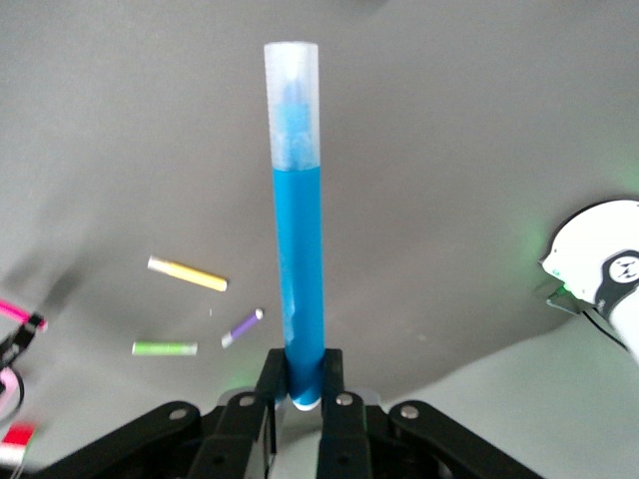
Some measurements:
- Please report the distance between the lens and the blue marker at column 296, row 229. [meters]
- 0.121 meters.
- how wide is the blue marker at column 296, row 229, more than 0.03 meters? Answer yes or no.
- No.
